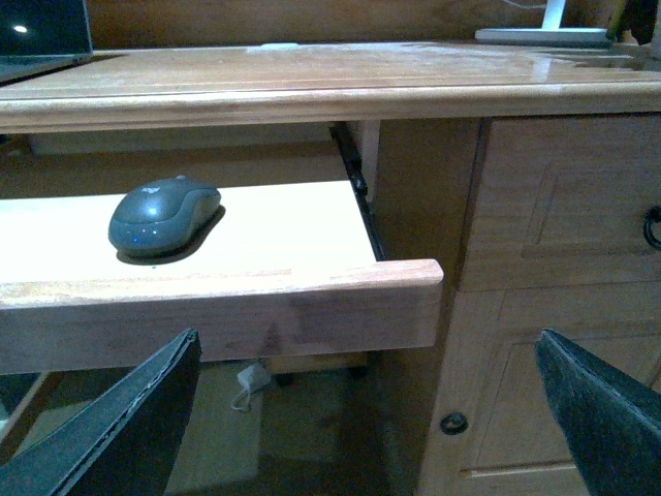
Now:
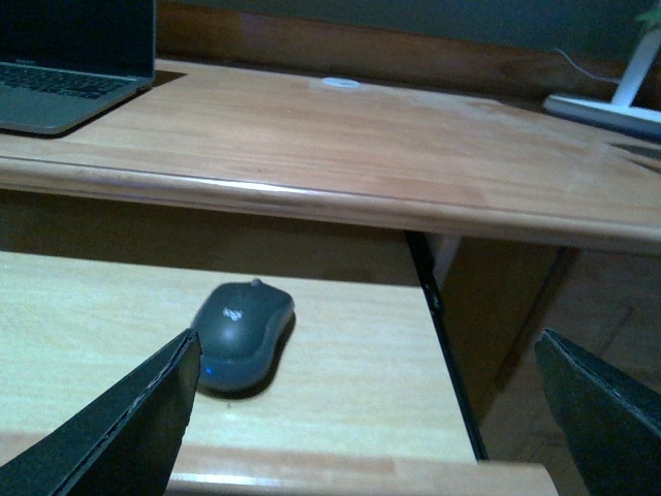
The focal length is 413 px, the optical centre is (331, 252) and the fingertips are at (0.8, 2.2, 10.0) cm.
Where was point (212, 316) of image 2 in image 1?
[132, 195]
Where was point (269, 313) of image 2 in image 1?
[187, 190]
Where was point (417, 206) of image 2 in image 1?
[324, 93]
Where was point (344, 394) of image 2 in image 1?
[261, 247]
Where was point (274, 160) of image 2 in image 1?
[194, 83]
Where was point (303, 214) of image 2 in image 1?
[221, 119]
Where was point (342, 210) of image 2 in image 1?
[255, 108]
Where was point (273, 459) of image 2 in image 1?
[181, 279]
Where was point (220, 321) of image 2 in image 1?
[139, 196]
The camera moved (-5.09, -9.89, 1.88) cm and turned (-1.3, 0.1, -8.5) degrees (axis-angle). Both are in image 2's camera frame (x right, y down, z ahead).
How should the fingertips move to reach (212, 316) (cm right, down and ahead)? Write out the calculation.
Match in image 1: (132, 195)
Lens distortion: small
With the camera's turn undone = (132, 195) rotated by (1.3, -0.1, 8.5) degrees = (142, 156)
Parallax in y = 156 − 316 = -160 px
Pixels from centre = 156 − 252 = -96 px
Depth = (focal length × move down − pixels from centre × move ahead) / parallax = (413 × (-9.89) − (-96) × 1.88) / (-160) = (-4084.57 − (-180.48)) / (-160) = -3904.09 / (-160) = 24.4 cm
Right of the camera = (x − centre x) × depth / focal length = (212 − 331) × 24.4 / 413 = -7.0 cm
Down from the camera = (y − centre y) × depth / focal length = (316 − 252) × 24.4 / 413 = 3.8 cm
From the fingertips = (right, down, depth) − fingertips = (-7.0, 3.8, 24.4) − (0.8, 2.2, 10.0) = (-7.8, 1.6, 14.4) cm
Between the fingers? no
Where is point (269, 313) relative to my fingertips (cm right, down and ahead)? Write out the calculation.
Match in image 1: (187, 190)
Lens distortion: small
With the camera's turn undone = (187, 190) rotated by (1.3, -0.1, 8.5) degrees = (197, 160)
Parallax in y = 160 − 313 = -153 px
Pixels from centre = 160 − 252 = -92 px
Depth = (focal length × move down − pixels from centre × move ahead) / parallax = (413 × (-9.89) − (-92) × 1.88) / (-153) = (-4084.57 − (-172.96)) / (-153) = -3911.61 / (-153) = 25.6 cm
Right of the camera = (x − centre x) × depth / focal length = (269 − 331) × 25.6 / 413 = -3.8 cm
Down from the camera = (y − centre y) × depth / focal length = (313 − 252) × 25.6 / 413 = 3.8 cm
From the fingertips = (right, down, depth) − fingertips = (-3.8, 3.8, 25.6) − (0.8, 2.2, 10.0) = (-4.6, 1.6, 15.6) cm
Between the fingers? no
